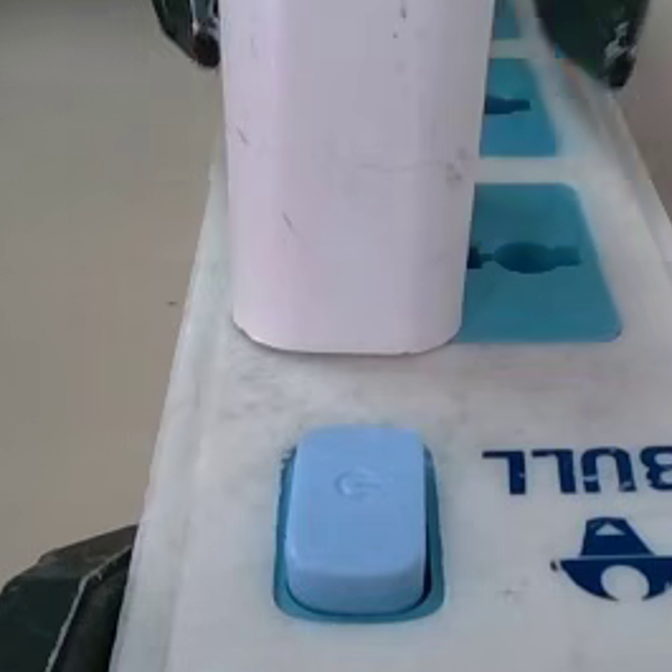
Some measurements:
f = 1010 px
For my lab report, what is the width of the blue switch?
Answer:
1 centimeter
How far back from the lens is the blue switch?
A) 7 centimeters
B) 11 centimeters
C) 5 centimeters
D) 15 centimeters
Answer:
A) 7 centimeters
